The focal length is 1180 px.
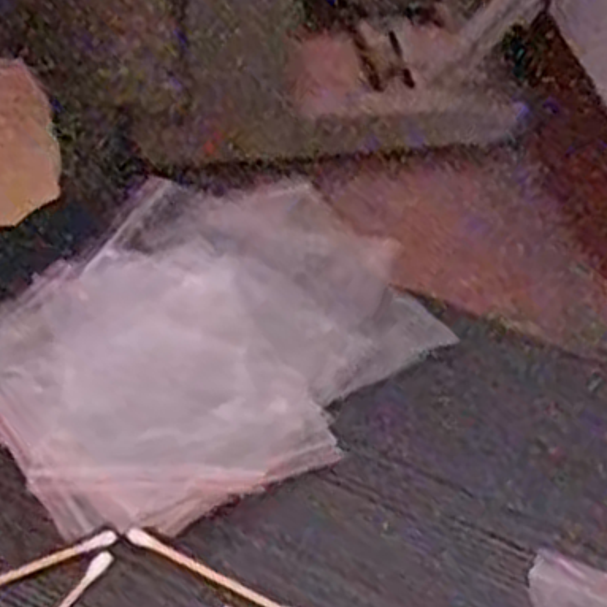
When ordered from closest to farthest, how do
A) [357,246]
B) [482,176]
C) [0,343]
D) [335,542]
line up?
1. [335,542]
2. [0,343]
3. [357,246]
4. [482,176]

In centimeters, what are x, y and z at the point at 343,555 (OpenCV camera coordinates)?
(1.4, 8.6, 40.3)

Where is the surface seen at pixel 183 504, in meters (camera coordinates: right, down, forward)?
(-0.041, 0.069, 0.405)

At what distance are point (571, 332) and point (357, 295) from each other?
681 millimetres

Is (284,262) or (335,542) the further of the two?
(284,262)

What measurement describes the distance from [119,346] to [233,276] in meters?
0.060

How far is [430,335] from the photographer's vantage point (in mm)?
461

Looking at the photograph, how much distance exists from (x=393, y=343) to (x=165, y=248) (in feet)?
0.346

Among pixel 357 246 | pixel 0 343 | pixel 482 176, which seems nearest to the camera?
pixel 0 343

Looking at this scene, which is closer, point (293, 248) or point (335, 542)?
point (335, 542)

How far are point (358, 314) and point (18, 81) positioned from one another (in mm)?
282

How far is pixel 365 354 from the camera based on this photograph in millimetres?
454

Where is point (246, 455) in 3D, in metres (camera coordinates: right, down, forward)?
(-0.020, 0.054, 0.417)

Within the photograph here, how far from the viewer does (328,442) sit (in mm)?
429

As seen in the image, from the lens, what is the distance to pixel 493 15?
1362 mm

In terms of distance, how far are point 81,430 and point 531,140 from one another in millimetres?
940

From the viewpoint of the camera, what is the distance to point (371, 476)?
1.394 feet

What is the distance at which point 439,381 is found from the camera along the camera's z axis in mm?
453

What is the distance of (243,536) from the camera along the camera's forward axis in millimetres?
402

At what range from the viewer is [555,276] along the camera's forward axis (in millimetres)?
1155

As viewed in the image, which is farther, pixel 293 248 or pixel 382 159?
pixel 382 159

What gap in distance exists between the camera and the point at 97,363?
17.33 inches

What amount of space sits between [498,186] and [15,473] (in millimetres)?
921
